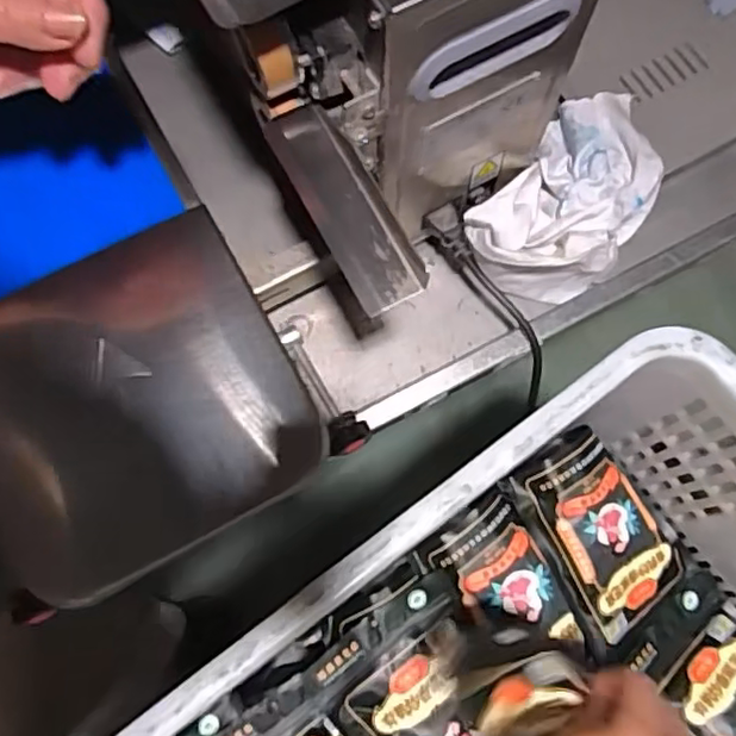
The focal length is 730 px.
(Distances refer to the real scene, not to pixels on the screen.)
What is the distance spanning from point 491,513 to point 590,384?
185 millimetres

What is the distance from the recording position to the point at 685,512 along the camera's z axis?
2.037ft

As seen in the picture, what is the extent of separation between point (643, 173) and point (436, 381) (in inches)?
9.05

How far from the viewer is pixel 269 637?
0.41 metres

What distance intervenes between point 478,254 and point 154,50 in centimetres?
33.1

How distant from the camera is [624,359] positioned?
45.7cm

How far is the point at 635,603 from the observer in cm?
62.0

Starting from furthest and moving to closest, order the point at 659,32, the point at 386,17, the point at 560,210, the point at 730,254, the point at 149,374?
the point at 730,254 → the point at 659,32 → the point at 560,210 → the point at 149,374 → the point at 386,17

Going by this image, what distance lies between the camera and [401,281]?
1.209 ft

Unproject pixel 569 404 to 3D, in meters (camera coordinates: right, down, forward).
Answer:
(0.123, 0.022, 0.447)

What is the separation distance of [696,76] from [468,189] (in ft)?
0.86

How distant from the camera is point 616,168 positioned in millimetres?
578

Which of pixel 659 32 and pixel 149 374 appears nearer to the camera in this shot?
pixel 149 374

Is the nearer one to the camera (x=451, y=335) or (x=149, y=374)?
(x=149, y=374)

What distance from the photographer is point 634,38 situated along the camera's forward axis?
0.64m

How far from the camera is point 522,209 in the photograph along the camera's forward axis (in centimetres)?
52.7

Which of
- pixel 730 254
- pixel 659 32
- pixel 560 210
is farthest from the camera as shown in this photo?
pixel 730 254

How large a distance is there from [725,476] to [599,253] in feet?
0.61

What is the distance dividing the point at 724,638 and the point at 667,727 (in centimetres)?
22.4

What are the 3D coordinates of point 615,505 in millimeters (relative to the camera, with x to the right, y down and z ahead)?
(207, 115, 612)

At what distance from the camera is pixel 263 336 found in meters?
0.37

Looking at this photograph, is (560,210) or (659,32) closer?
(560,210)

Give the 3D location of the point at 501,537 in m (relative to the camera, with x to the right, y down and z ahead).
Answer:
(0.109, 0.138, 0.595)
